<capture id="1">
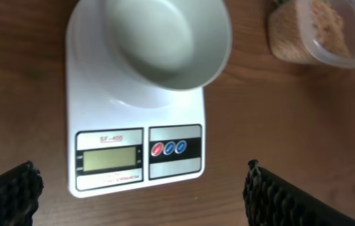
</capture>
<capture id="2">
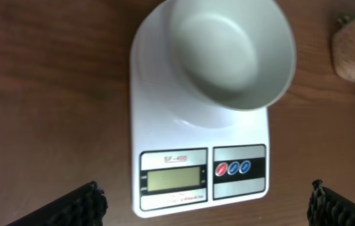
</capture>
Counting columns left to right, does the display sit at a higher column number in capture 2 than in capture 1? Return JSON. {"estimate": "yes"}
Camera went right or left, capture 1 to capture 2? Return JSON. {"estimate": "left"}
